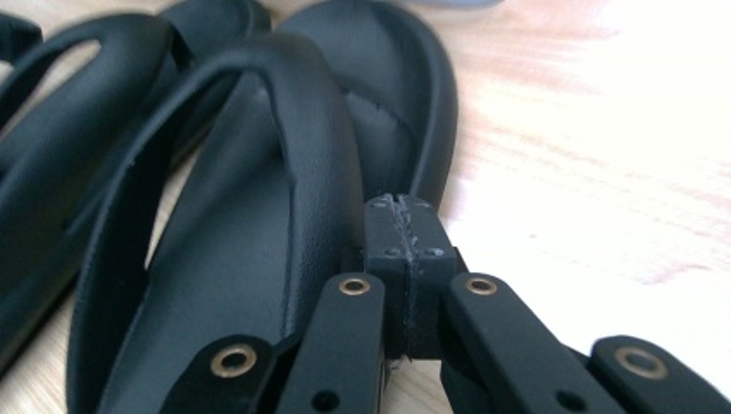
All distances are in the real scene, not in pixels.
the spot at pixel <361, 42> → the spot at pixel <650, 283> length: 16.0 cm.
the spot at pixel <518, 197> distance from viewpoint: 14.6 cm.
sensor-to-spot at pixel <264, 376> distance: 5.4 cm.
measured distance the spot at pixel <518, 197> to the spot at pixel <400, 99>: 6.8 cm.
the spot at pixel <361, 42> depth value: 19.0 cm.
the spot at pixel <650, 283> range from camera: 12.2 cm.
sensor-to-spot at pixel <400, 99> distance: 17.2 cm.
